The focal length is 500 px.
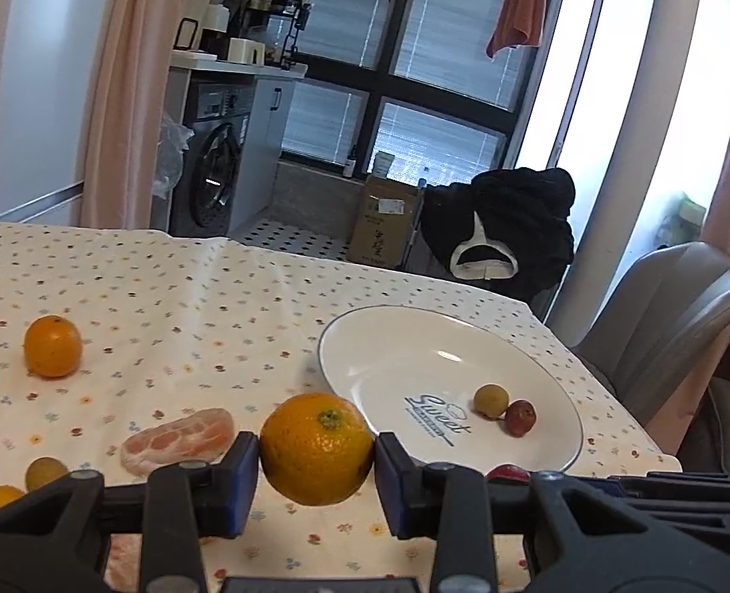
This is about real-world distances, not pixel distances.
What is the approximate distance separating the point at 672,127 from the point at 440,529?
1.407m

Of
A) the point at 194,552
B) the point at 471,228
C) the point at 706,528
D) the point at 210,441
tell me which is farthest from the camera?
the point at 471,228

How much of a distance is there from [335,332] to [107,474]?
0.631 feet

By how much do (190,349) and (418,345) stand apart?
0.614 feet

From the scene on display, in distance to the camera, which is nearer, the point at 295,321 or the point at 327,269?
the point at 295,321

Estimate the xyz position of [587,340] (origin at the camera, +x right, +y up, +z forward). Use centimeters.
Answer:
(63.3, -11.7, 131.1)

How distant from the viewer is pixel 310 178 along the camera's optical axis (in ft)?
9.228

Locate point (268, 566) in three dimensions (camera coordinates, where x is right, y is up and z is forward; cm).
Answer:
(-4.5, -13.0, 21.2)

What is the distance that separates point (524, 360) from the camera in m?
0.414

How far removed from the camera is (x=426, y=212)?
130.2 centimetres

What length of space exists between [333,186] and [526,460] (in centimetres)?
259.0

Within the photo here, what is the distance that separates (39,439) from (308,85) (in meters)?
2.824

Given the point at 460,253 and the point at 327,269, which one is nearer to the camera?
the point at 327,269

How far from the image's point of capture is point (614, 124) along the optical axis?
123.9 centimetres

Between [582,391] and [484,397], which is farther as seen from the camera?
[582,391]

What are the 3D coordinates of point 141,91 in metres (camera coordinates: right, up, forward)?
(-0.549, 0.527, 1.088)

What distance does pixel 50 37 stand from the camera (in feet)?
2.480

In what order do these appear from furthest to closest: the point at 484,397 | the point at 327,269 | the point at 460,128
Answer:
1. the point at 460,128
2. the point at 327,269
3. the point at 484,397

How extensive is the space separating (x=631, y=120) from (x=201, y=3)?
4.686 ft

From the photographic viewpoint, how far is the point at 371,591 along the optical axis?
5.7 centimetres

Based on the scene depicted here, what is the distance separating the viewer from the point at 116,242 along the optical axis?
487 mm

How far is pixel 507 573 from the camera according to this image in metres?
0.245

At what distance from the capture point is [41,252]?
418 millimetres
